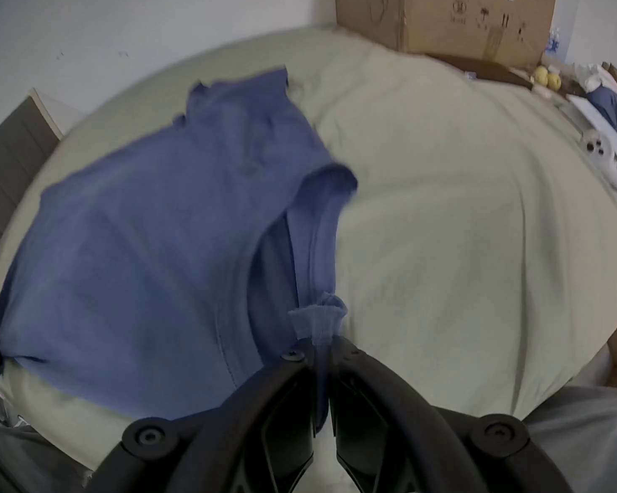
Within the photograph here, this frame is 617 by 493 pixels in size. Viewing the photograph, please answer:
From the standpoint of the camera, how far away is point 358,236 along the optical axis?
0.520ft

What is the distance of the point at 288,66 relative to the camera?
1.164ft

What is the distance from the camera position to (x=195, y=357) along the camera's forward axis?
13.7 cm

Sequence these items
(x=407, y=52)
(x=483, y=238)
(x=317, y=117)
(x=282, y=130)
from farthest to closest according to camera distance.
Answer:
(x=407, y=52) → (x=317, y=117) → (x=282, y=130) → (x=483, y=238)

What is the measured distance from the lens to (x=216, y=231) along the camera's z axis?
0.582ft

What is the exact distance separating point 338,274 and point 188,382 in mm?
124

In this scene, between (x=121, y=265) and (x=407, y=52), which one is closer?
(x=121, y=265)

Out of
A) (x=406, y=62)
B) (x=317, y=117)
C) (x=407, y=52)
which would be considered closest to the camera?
(x=317, y=117)

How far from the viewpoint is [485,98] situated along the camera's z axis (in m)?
0.250

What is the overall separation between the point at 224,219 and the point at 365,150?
0.455 feet

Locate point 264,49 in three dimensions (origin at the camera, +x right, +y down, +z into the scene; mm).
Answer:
(-123, -501, 467)

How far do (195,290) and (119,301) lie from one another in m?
0.084

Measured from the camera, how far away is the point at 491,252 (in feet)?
0.450

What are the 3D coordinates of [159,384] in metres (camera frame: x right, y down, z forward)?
(-0.107, 0.098, 0.130)

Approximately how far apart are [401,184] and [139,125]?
1.470 feet

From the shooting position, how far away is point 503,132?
8.01 inches

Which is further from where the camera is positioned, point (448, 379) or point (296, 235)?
point (296, 235)

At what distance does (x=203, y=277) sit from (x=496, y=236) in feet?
0.721

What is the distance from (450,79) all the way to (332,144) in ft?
0.970

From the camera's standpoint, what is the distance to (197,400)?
0.124 m

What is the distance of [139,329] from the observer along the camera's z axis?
15.0cm

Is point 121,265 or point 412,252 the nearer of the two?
point 412,252

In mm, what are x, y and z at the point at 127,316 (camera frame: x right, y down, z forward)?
(-150, 59, 156)
